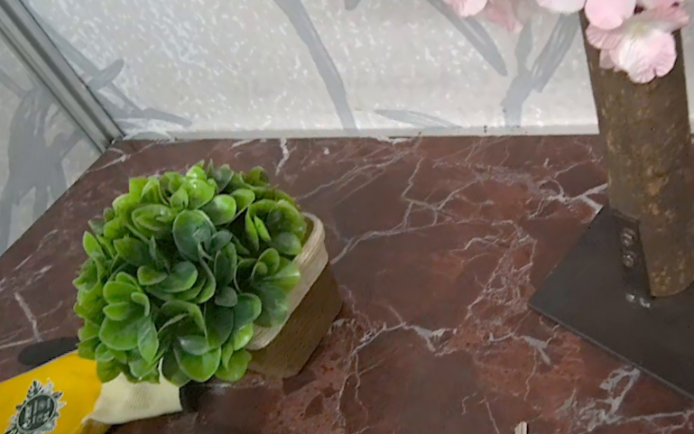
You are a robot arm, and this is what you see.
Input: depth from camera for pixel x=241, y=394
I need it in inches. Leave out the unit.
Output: 19.8
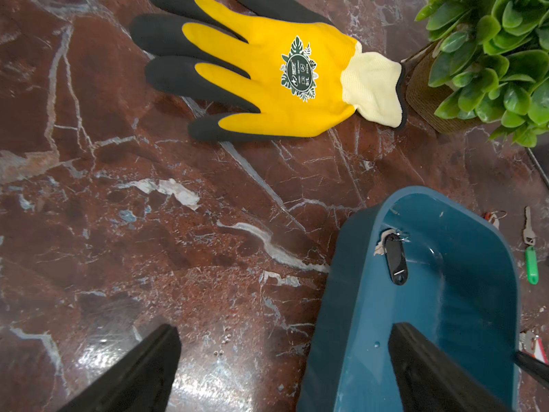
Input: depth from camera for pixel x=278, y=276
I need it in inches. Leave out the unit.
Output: 7.7
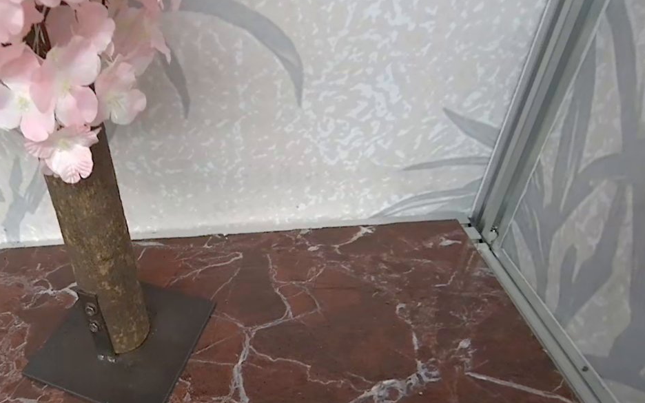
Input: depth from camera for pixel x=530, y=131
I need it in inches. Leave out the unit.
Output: 23.0
